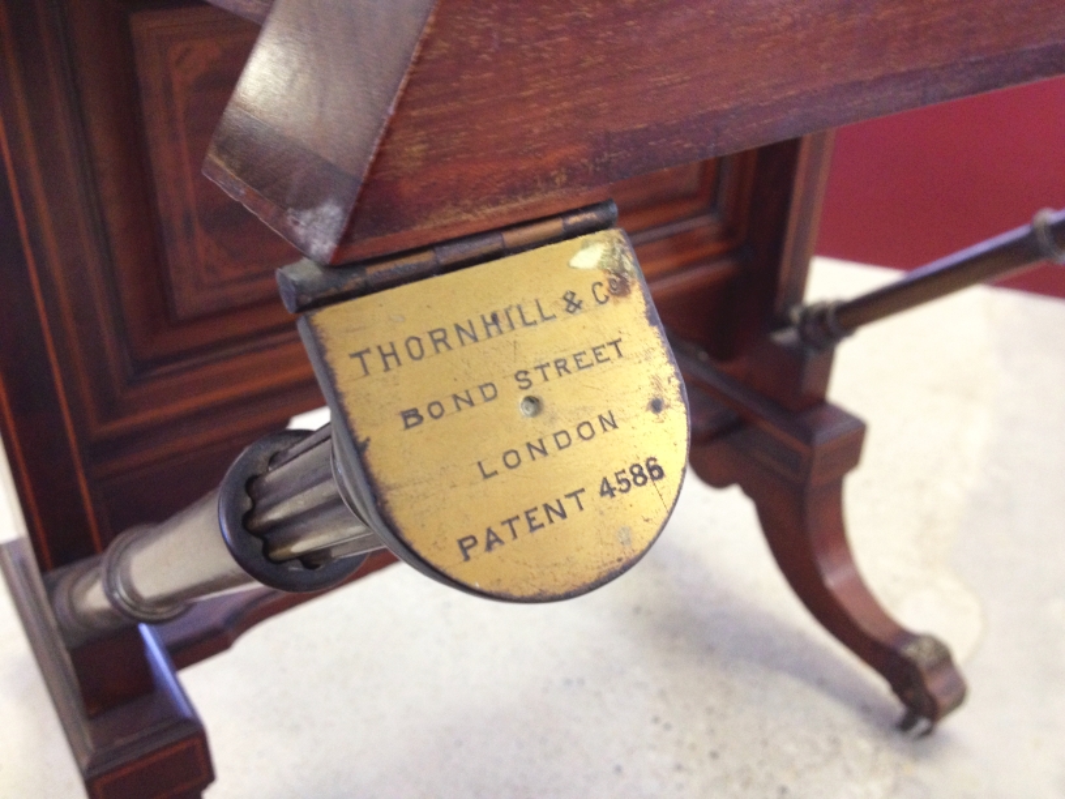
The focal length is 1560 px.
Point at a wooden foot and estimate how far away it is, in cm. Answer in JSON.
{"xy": [817, 530], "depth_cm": 63.1}
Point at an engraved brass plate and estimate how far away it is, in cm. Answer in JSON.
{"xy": [512, 418], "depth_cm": 28.4}
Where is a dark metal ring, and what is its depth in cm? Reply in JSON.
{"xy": [255, 543], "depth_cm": 35.4}
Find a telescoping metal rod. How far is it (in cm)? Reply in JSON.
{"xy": [222, 542], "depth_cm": 35.6}
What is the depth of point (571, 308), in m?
0.292
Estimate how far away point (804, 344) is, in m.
0.595
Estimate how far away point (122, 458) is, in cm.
45.7
